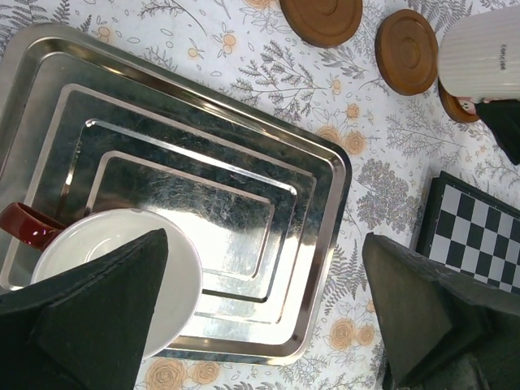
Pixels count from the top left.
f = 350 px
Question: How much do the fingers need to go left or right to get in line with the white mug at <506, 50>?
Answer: From here, 22.1 centimeters right.

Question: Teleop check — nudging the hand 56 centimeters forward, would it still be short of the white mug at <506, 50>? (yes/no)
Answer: no

